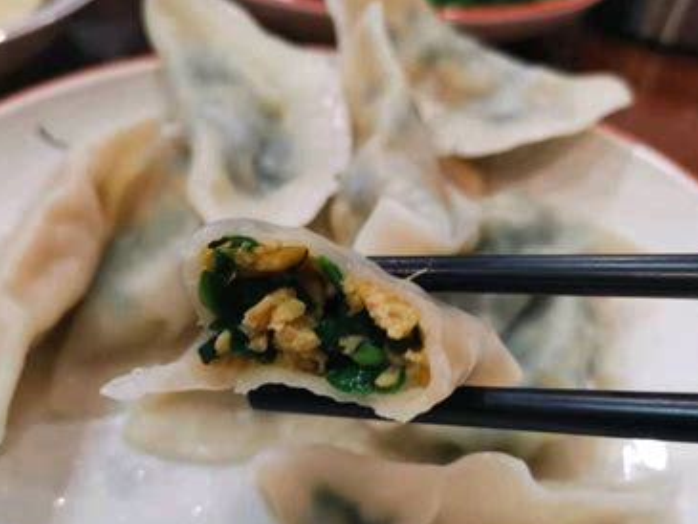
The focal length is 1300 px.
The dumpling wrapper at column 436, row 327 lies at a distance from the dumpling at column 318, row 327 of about 0.02 m.
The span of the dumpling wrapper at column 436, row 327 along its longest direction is 0.06 m.
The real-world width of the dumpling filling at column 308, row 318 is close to 0.02 m.
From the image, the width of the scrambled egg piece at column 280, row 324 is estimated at 0.01 m.
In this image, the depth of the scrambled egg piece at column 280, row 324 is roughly 0.20 m.
